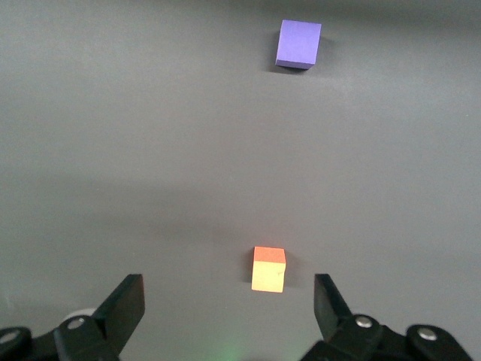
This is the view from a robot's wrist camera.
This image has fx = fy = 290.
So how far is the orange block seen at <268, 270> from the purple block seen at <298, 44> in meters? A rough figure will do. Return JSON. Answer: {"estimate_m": 0.40}
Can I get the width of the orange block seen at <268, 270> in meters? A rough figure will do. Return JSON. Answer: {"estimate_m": 0.06}
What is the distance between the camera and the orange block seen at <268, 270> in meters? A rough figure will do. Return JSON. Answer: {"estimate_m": 0.55}
